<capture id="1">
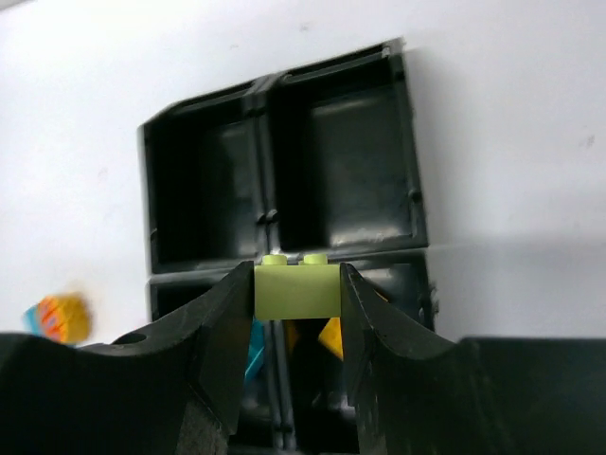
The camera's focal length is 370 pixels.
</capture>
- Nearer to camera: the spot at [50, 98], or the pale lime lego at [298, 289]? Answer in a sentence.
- Of the spot at [50, 98] and the pale lime lego at [298, 289], nearest the camera position is the pale lime lego at [298, 289].
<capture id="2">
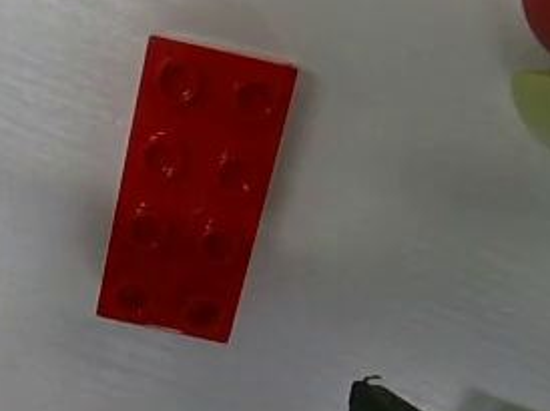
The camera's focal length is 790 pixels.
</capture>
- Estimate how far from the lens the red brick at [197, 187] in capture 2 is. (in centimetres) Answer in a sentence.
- The red brick at [197, 187] in capture 2 appears at a camera distance of 17.0 cm.
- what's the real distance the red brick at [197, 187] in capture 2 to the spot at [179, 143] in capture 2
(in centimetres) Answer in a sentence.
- Taking depth into account, the red brick at [197, 187] in capture 2 and the spot at [179, 143] in capture 2 are 1.0 cm apart.
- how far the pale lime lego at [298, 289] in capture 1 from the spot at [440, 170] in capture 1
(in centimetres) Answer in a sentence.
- The 3D distance between the pale lime lego at [298, 289] in capture 1 and the spot at [440, 170] in capture 1 comes to 23.7 cm.
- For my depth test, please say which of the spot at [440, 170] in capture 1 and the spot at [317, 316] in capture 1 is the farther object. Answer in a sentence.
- Given the spot at [440, 170] in capture 1 and the spot at [317, 316] in capture 1, the farther one from the lens is the spot at [440, 170] in capture 1.
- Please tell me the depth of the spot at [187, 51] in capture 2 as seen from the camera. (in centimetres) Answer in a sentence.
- The depth at the spot at [187, 51] in capture 2 is 16.4 cm.
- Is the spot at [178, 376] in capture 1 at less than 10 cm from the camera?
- yes
